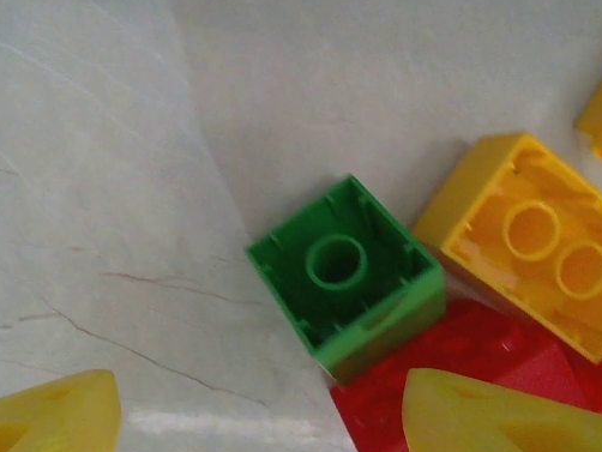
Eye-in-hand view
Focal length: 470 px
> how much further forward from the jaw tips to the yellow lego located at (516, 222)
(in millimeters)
26
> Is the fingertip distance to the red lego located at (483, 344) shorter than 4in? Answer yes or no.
Yes
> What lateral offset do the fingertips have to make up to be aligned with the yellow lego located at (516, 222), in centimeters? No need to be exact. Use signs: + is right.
+6
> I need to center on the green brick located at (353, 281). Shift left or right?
right
